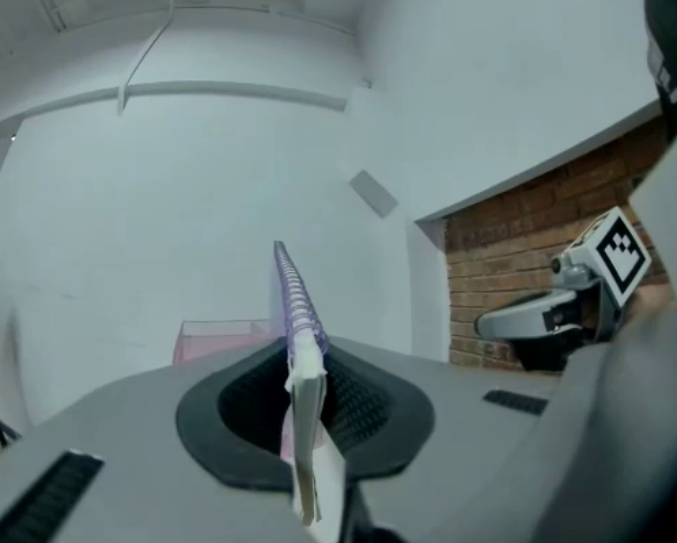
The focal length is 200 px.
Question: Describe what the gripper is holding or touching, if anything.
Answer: The gripper is holding a spiral-bound notebook.

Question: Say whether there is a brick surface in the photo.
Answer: Yes, there is a brick surface on the right.

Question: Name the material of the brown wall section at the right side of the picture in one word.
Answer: Brick

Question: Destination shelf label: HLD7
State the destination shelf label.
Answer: HLD7

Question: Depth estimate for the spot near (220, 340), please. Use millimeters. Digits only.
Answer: 574

